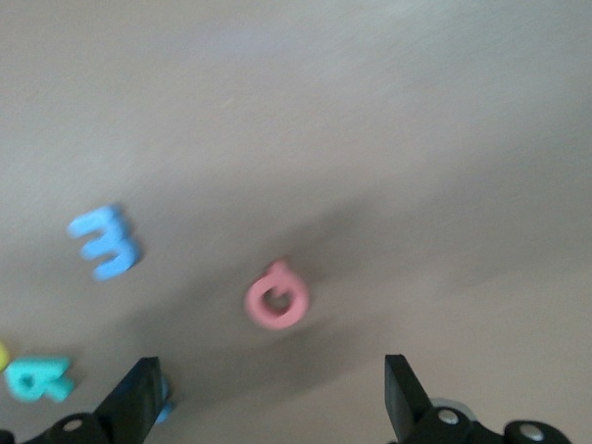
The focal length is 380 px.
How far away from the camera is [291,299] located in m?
0.21

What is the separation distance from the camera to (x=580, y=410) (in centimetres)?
23.1

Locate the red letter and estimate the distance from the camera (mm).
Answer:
[275,296], 216 mm

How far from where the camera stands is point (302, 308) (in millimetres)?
211

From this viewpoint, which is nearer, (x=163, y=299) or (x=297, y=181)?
(x=297, y=181)

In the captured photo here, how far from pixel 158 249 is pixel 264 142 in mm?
85

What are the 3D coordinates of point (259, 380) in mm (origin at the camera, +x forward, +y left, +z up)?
(234, 23, -99)

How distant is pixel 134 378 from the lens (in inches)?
5.09

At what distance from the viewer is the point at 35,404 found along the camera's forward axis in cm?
24.6

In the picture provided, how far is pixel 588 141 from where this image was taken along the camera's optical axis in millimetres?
189

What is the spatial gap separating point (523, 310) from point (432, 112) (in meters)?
0.13

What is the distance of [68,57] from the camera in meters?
0.19

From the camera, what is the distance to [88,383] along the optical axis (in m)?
0.24

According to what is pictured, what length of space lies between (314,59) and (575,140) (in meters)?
0.14

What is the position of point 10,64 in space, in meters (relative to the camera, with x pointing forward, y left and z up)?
(0.190, 0.143, 0.079)

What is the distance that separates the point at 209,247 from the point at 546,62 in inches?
7.66

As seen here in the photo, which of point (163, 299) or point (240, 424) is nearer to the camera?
point (163, 299)

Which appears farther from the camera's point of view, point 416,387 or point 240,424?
point 240,424
